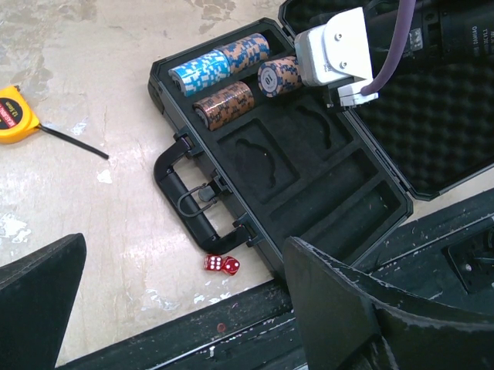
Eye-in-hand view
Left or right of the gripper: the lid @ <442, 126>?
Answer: right
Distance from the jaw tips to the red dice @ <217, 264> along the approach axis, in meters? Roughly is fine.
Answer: 0.11
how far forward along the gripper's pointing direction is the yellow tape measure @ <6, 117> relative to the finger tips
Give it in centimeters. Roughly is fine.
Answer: 22
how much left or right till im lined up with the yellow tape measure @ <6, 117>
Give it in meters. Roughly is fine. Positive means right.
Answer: -0.21
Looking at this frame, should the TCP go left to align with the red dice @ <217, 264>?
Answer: No
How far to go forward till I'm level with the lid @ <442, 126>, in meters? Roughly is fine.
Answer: 0.26
